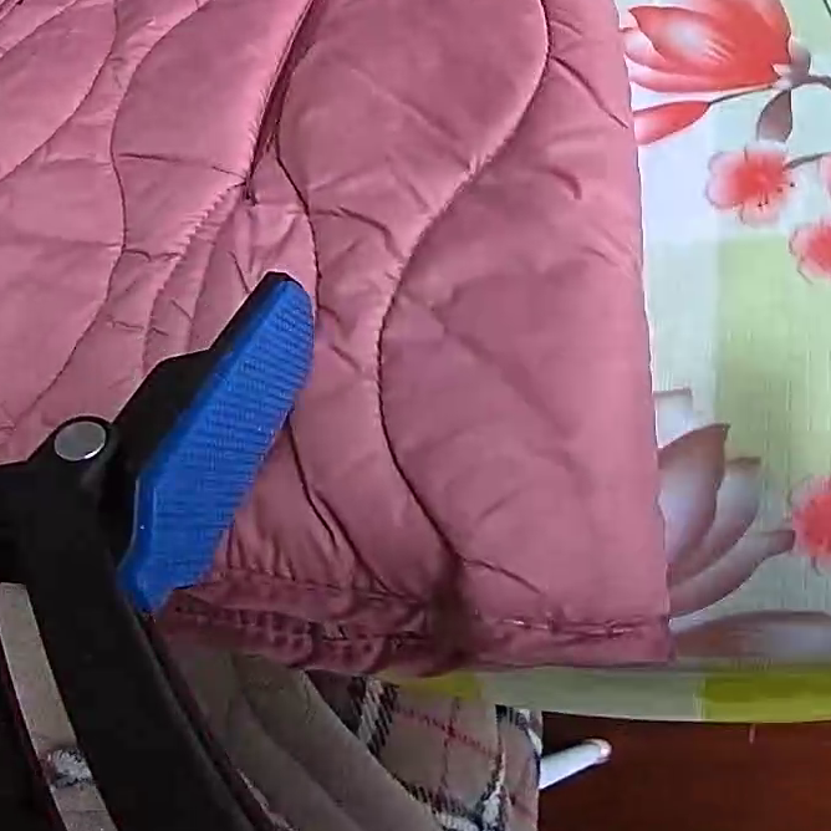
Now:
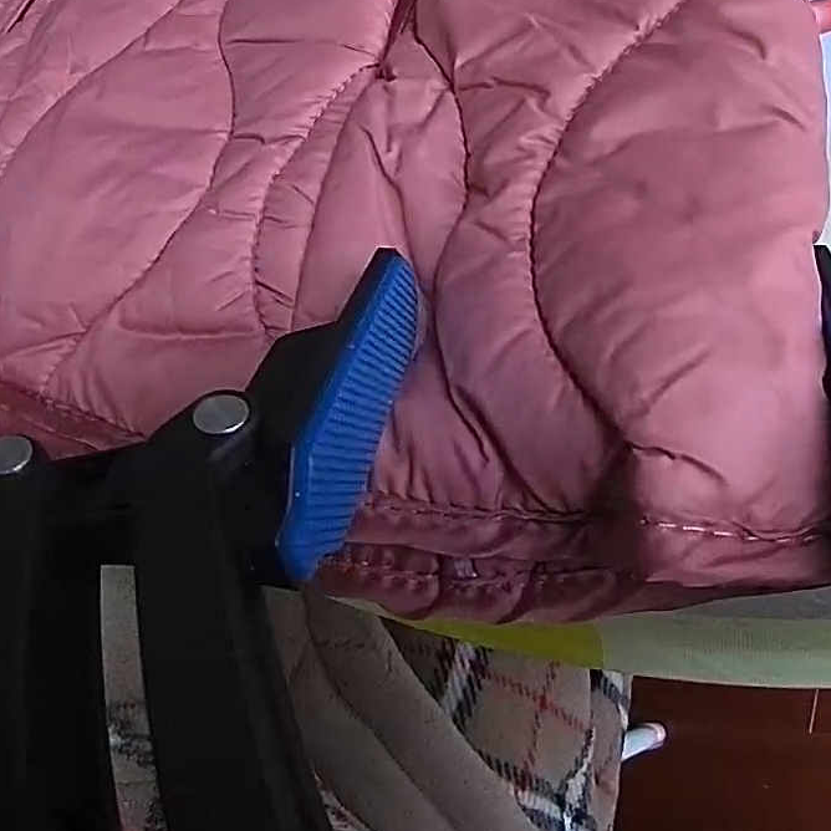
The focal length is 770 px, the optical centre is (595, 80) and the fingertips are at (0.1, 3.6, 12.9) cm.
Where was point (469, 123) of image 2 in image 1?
[321, 247]
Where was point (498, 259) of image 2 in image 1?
[351, 385]
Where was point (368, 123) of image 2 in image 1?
[234, 245]
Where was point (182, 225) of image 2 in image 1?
[85, 334]
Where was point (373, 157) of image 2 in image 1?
[238, 276]
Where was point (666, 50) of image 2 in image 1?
[492, 191]
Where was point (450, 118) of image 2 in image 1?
[304, 241]
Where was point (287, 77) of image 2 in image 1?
[169, 195]
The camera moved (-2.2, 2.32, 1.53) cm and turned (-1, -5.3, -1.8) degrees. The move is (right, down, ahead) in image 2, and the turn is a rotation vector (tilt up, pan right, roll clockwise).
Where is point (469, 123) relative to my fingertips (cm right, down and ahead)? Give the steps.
In image 1: (321, 247)
Lens distortion: too large to triangulate
Estimated depth ~ 13.9 cm
Right of the camera = (x - centre x) * depth / focal length = (469 - 595) * 13.9 / 770 = -2.3 cm
Down from the camera = (y - centre y) * depth / focal length = (123 - 80) * 13.9 / 770 = 0.8 cm
From the fingertips = (right, down, depth) - fingertips = (-2.3, 0.8, 13.9) - (0.1, 3.6, 12.9) = (-2.4, -2.8, 1.0) cm
Between the fingers? no
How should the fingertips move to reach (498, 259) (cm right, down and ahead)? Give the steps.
In image 1: (351, 385)
Lens distortion: too large to triangulate
Estimated depth ~ 11.6 cm
Right of the camera = (x - centre x) * depth / focal length = (498 - 595) * 11.6 / 770 = -1.5 cm
Down from the camera = (y - centre y) * depth / focal length = (259 - 80) * 11.6 / 770 = 2.7 cm
From the fingertips = (right, down, depth) - fingertips = (-1.5, 2.7, 11.6) - (0.1, 3.6, 12.9) = (-1.6, -0.9, -1.3) cm
Between the fingers? maybe
